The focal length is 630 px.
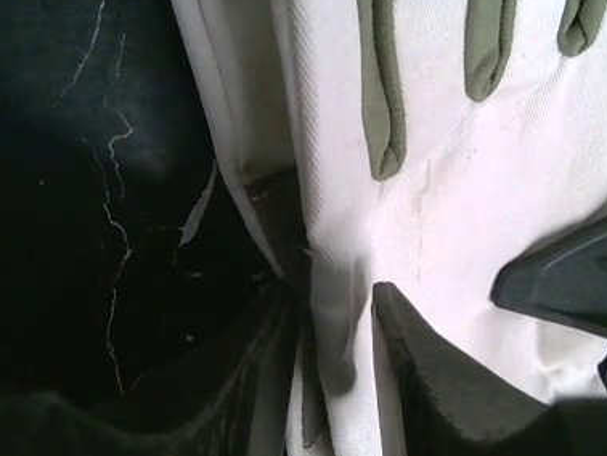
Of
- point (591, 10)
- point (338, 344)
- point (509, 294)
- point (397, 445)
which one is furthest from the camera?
point (509, 294)

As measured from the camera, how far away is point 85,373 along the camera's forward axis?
0.395ft

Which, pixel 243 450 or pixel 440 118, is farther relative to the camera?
pixel 440 118

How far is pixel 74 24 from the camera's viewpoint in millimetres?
101

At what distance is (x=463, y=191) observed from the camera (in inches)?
6.70

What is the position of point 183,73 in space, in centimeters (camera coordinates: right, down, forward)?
(-2.2, -2.9, 11.7)

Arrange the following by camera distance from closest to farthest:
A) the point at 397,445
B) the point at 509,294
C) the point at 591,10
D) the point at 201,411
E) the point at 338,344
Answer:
the point at 201,411
the point at 397,445
the point at 338,344
the point at 591,10
the point at 509,294

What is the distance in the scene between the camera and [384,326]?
0.12m

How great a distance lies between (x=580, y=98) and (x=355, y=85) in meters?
0.10

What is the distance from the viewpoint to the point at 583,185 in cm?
19.8

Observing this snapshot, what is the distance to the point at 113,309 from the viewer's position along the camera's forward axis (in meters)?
0.12

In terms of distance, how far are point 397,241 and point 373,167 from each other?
0.03 meters

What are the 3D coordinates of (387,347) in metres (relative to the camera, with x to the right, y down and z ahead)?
(0.015, 0.021, 0.109)

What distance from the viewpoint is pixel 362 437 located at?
0.16 m

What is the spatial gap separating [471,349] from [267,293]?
10.8cm

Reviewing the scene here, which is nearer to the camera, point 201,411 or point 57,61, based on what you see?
point 201,411

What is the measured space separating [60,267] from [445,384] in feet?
0.22

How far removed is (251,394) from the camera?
9.2cm

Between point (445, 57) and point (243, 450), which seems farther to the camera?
point (445, 57)

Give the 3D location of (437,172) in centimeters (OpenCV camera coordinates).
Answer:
(3.4, -1.4, 15.8)

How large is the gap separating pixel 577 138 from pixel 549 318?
0.201 ft

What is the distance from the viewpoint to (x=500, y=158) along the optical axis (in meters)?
0.17
